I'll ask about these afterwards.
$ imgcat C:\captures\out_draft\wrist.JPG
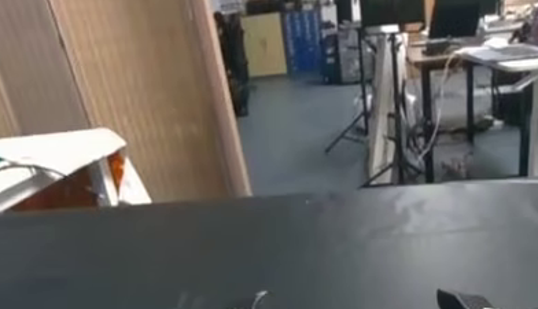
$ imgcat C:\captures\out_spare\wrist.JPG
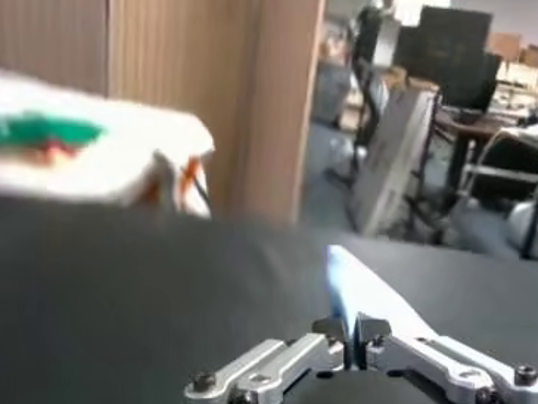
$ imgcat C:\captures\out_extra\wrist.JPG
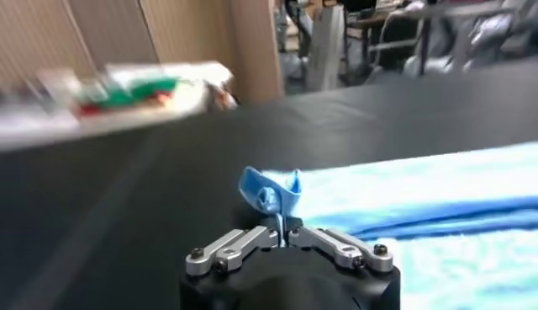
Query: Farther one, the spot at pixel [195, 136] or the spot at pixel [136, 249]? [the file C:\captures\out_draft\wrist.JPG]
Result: The spot at pixel [195, 136]
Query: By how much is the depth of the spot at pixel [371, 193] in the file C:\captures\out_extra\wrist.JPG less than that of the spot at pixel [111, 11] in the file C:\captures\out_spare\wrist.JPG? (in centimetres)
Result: 134.1 cm
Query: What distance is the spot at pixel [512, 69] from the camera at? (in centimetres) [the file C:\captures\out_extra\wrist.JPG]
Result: ~51.3 cm
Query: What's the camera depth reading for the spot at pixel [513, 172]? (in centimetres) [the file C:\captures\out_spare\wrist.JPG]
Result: ~359.6 cm
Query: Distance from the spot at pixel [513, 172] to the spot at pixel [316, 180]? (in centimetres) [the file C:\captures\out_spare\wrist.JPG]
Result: ~155.8 cm
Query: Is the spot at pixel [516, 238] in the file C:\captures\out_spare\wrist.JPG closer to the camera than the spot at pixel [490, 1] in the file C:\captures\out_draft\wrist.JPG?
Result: Yes
